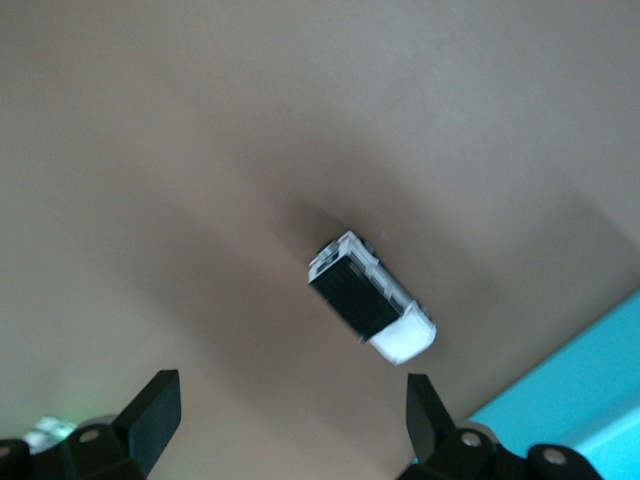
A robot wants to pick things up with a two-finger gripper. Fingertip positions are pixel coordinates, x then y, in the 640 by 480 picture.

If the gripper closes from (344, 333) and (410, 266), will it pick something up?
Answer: Yes

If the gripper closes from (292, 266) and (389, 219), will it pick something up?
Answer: No

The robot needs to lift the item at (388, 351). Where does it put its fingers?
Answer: [[334, 321], [407, 268]]

